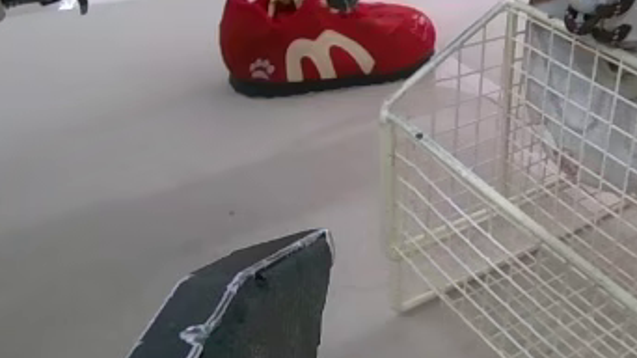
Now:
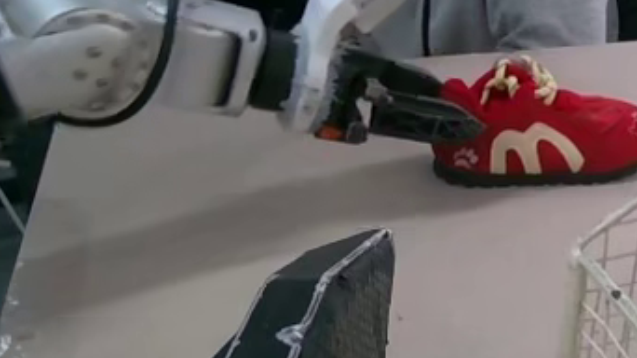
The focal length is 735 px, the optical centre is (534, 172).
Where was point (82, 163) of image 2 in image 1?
out of view
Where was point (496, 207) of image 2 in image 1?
[297, 113]
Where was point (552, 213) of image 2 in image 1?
[353, 111]
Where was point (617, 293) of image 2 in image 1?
[418, 140]
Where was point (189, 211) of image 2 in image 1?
out of view
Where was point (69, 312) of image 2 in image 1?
out of view
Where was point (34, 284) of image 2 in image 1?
out of view
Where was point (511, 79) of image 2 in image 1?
out of view
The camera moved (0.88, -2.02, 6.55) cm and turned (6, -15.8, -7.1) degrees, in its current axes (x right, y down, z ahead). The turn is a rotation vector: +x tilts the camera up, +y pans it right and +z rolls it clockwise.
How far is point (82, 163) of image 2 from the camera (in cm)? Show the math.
In image 1: out of view, so can't triangulate
Depth by eye ≈ 48.1 cm
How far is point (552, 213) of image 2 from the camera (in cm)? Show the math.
In image 1: (353, 111)
Lens distortion: small
Without the rotation = (353, 111) rotated by (-6, 15.8, 7.1) degrees = (563, 180)
Parallax in y = 180 - 213 = -33 px
Pixels from centre = 180 - 172 = 8 px
Depth = (focal length * move down - pixels from centre * move ahead) / parallax = (735 * (-2.02) - 8 * 6.55) / (-33) = (-1484.7 - 52.4) / (-33) = -1537.1 / (-33) = 46.6 cm
